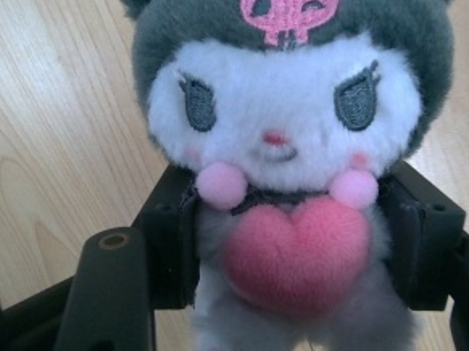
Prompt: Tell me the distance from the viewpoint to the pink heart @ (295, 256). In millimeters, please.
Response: 69 millimeters

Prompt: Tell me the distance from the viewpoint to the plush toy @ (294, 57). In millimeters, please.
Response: 66 millimeters

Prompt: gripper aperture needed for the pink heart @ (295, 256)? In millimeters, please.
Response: 26 millimeters

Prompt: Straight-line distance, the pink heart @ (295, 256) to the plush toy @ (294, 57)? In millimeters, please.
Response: 39 millimeters

